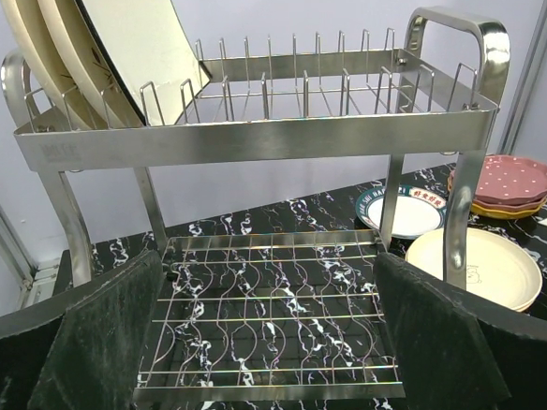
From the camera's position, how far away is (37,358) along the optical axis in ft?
0.223

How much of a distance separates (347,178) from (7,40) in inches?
27.37

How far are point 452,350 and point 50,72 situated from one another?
300 millimetres

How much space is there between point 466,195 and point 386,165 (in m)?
0.598

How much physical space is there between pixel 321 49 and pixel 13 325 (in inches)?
28.70

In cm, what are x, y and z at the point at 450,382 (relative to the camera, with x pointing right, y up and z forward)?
(4.4, -4.4, 8.8)

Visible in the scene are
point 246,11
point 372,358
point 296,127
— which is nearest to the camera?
point 296,127

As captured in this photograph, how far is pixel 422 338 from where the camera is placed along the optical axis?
0.338 feet

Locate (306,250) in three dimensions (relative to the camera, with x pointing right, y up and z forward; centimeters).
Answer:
(6.5, -8.9, 71.0)

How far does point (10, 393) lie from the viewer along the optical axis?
0.061 m

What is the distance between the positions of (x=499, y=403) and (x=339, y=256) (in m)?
0.626

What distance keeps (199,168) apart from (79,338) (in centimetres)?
69.1

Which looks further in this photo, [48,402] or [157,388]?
[157,388]

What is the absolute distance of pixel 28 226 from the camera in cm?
70.3

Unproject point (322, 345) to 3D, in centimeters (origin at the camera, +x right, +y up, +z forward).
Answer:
(7.2, -20.6, 52.5)

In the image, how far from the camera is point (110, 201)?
2.410 ft

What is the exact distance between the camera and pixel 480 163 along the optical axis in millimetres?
300

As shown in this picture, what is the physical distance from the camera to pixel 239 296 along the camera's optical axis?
61.8 cm

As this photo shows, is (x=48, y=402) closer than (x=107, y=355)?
Yes

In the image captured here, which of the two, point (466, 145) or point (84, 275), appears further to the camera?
point (84, 275)

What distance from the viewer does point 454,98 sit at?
31.6cm

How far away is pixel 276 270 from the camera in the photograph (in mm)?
665

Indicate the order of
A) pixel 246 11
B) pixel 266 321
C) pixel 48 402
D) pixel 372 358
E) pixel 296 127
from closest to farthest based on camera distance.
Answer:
pixel 48 402, pixel 296 127, pixel 372 358, pixel 266 321, pixel 246 11
